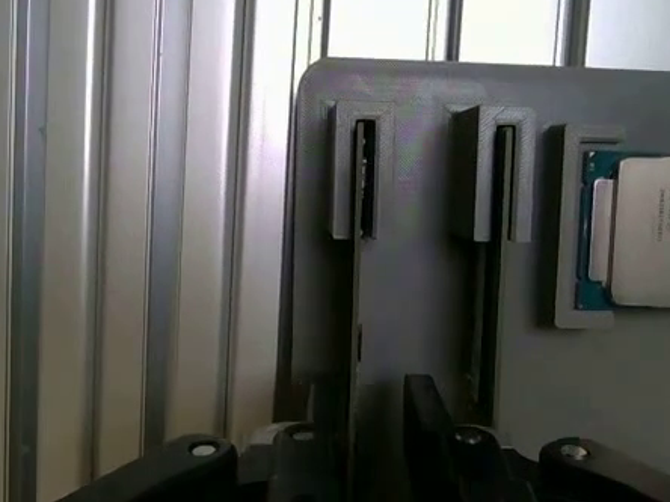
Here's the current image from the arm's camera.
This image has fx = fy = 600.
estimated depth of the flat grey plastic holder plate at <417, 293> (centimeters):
17.7
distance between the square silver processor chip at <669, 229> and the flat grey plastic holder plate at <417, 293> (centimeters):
7.3
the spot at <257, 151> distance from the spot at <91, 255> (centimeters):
5.9
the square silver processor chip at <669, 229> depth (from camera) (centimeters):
16.7
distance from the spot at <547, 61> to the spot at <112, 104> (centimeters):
13.2
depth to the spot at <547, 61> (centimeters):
18.1
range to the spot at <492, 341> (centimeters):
16.1
